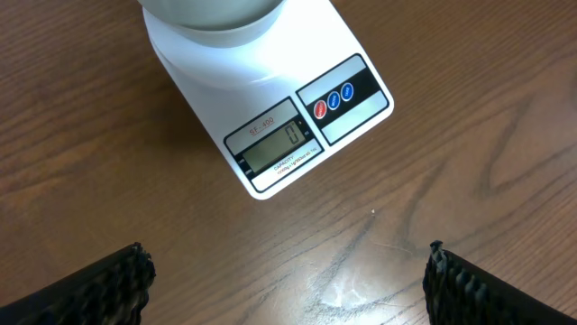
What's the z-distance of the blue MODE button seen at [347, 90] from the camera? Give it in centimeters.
25.5 cm.
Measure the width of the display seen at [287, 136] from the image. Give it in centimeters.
2.0 cm.
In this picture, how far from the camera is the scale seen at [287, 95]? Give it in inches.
9.7 in.
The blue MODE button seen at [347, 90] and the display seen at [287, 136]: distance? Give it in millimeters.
67 mm.
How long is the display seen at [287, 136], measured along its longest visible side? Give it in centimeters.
5.2 cm.
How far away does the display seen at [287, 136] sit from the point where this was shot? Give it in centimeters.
24.8 cm.
